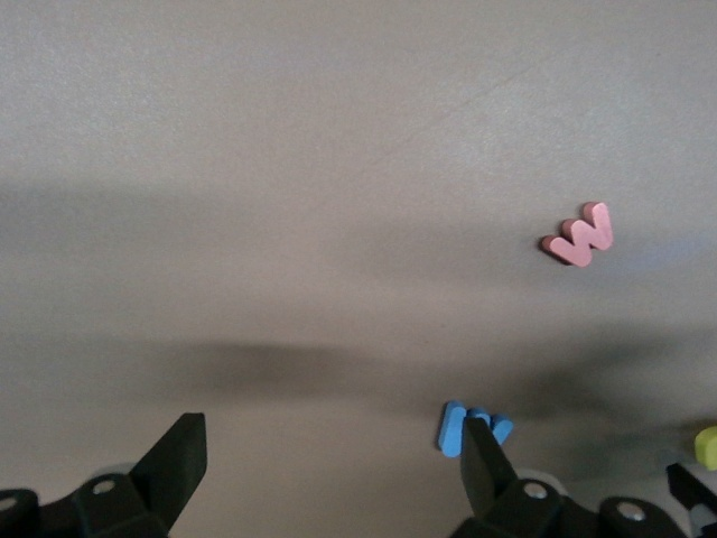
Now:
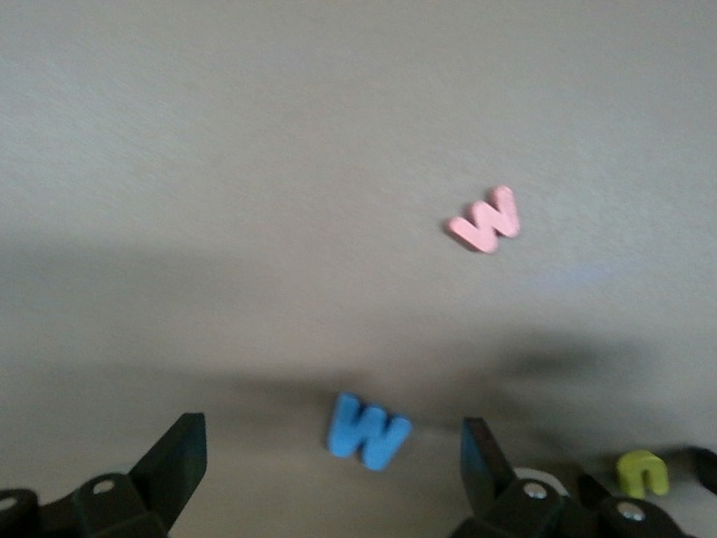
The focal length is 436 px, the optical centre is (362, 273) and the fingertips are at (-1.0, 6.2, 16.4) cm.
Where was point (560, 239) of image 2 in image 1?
[651, 245]
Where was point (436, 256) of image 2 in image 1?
[532, 272]
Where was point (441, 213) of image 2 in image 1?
[537, 231]
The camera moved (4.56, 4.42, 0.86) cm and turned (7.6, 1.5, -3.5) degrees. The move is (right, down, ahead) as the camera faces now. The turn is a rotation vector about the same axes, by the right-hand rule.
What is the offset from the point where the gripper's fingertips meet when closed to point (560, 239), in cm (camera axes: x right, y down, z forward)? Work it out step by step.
Same point in image 1: (651, 245)
Lens distortion: small
Without the rotation = (651, 245) rotated by (-7.6, -1.5, 3.5) degrees = (635, 320)
Disparity in y = 320 - 239 = 81 px
Pixels from centre = 320 - 273 = 47 px
Depth = (focal length * move down - pixels from centre * move ahead) / disparity = (436 * 4.42 - 47 * 0.86) / 81 = (1927.12 - 40.42) / 81 = 1886.7 / 81 = 23.3 cm
Right of the camera = (x - centre x) * depth / focal length = (560 - 362) * 23.3 / 436 = 10.6 cm
Down from the camera = (y - centre y) * depth / focal length = (239 - 273) * 23.3 / 436 = -1.8 cm
Offset = (right, down, depth) - fingertips = (10.6, -1.8, 23.3) - (-1.0, 6.2, 16.4) = (11.6, -8.0, 6.9) cm
Would closing now pinch that exact spot? no
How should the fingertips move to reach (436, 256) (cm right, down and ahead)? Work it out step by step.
Same point in image 1: (532, 272)
Lens distortion: small
Without the rotation = (532, 272) rotated by (-7.6, -1.5, 3.5) degrees = (519, 340)
Disparity in y = 340 - 256 = 84 px
Pixels from centre = 340 - 273 = 67 px
Depth = (focal length * move down - pixels from centre * move ahead) / disparity = (436 * 4.42 - 67 * 0.86) / 84 = (1927.12 - 57.62) / 84 = 1869.5 / 84 = 22.3 cm
Right of the camera = (x - centre x) * depth / focal length = (436 - 362) * 22.3 / 436 = 3.8 cm
Down from the camera = (y - centre y) * depth / focal length = (256 - 273) * 22.3 / 436 = -0.9 cm
Offset = (right, down, depth) - fingertips = (3.8, -0.9, 22.3) - (-1.0, 6.2, 16.4) = (4.8, -7.1, 5.9) cm
Would closing now pinch that exact spot? no
